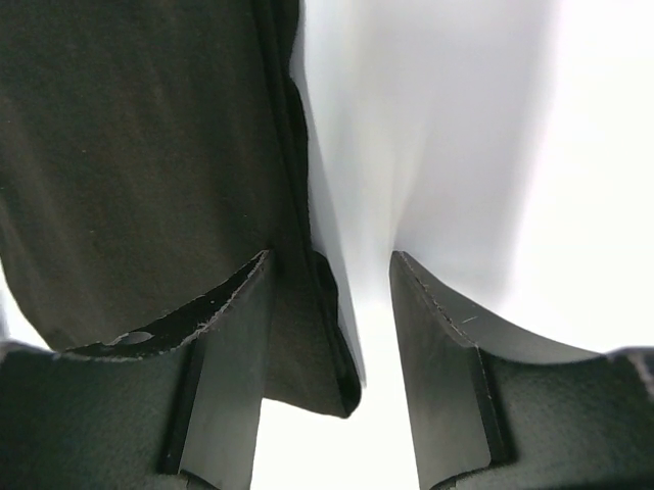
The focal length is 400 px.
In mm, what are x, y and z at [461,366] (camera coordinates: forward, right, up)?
(72, 23, -24)

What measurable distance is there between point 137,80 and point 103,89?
22 mm

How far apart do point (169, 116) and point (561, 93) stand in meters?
0.142

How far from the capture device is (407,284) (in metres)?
0.124

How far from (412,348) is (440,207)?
0.182 feet

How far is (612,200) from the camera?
12.4 cm

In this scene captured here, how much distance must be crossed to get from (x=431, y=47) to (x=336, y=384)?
0.468ft

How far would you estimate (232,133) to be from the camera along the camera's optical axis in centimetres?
15.2

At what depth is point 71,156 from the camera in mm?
199

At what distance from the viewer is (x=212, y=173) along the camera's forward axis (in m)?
0.163

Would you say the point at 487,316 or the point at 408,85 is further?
the point at 408,85

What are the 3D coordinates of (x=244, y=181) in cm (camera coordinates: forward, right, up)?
(15.7, -3.5, 2.2)

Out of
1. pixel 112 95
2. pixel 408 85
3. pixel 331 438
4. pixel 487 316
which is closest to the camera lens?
pixel 487 316

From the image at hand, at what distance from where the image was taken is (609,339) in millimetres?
139

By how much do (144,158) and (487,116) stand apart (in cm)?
14.3

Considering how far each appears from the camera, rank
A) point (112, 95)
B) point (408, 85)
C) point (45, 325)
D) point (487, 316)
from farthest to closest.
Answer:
1. point (45, 325)
2. point (112, 95)
3. point (408, 85)
4. point (487, 316)

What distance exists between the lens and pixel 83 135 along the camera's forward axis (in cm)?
18.9

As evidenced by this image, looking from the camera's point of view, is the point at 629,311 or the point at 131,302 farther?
the point at 131,302

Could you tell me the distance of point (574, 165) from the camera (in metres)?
0.123

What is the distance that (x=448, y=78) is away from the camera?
0.126 meters

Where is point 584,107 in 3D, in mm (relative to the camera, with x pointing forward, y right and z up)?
(115, 73, 37)

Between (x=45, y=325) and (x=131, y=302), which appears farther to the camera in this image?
(x=45, y=325)

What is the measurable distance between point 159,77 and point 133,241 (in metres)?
0.088
